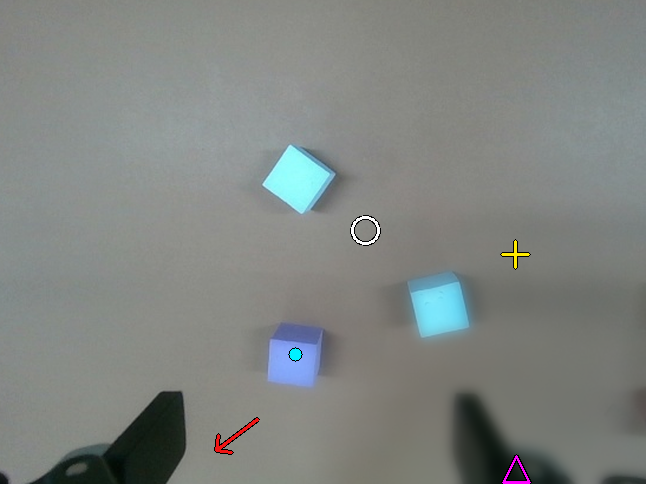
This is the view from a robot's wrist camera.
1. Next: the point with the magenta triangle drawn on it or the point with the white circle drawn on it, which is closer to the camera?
the point with the magenta triangle drawn on it
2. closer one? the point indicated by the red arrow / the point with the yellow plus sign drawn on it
the point with the yellow plus sign drawn on it
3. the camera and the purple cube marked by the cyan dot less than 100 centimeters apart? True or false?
true
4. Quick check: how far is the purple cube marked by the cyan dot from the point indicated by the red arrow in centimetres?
23.4 centimeters
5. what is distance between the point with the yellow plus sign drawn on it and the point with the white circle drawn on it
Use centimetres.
19.8 centimeters
